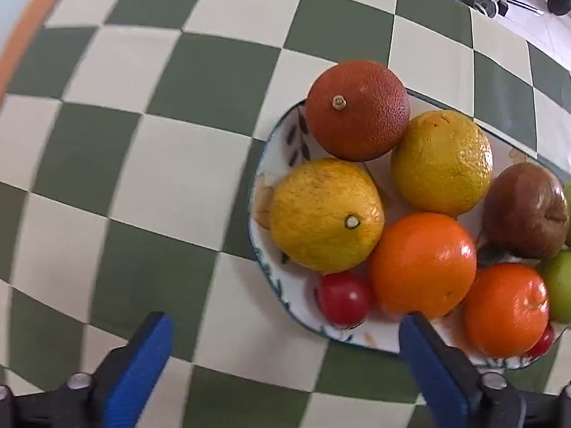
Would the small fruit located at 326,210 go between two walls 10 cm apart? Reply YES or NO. YES.
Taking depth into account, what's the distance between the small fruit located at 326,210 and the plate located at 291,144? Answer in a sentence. It's about 6.0 cm.
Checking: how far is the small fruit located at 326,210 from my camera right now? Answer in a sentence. The small fruit located at 326,210 sits about 13.8 cm away.
